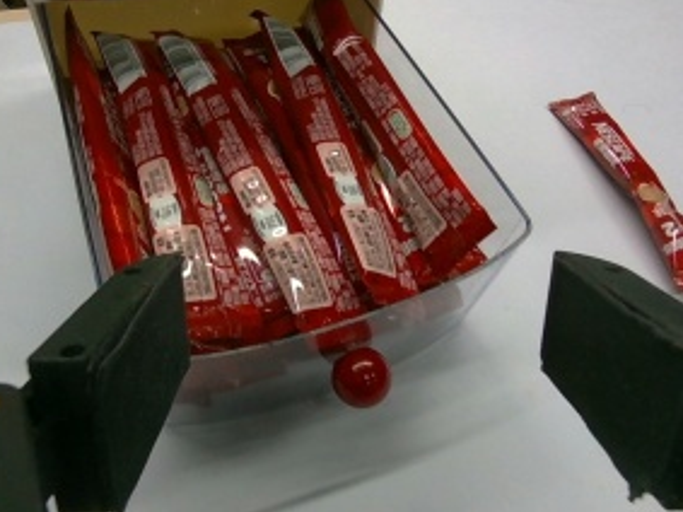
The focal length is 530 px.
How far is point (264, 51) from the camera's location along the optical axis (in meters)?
0.23

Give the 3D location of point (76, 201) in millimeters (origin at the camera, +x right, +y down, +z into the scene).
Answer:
(-125, -26, 242)

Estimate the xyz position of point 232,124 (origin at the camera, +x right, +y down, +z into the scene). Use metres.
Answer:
(-0.038, -0.046, 0.183)

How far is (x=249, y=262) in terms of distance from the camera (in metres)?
0.16

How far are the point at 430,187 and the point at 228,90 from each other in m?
0.08

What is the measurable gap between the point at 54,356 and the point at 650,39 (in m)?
0.46

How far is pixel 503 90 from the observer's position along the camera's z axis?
1.089 feet

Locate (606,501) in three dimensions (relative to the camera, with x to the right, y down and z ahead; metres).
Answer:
(0.082, 0.075, 0.164)

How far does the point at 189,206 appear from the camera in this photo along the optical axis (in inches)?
6.34

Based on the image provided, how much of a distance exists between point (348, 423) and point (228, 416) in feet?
0.13

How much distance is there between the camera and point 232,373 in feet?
0.47

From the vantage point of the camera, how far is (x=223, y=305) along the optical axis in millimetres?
148

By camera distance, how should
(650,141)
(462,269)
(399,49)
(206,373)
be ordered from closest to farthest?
(206,373) < (462,269) < (399,49) < (650,141)

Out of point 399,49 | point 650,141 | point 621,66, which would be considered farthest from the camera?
point 621,66

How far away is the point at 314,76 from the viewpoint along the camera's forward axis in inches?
7.96

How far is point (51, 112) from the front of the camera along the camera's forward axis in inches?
11.47

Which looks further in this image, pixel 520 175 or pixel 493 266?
pixel 520 175

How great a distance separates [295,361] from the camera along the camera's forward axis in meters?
0.15

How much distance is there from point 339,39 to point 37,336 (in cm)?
16.3

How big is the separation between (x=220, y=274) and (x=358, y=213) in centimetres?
4.6

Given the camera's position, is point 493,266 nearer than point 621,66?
Yes

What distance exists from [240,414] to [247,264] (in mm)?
51

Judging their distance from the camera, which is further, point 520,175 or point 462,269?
point 520,175
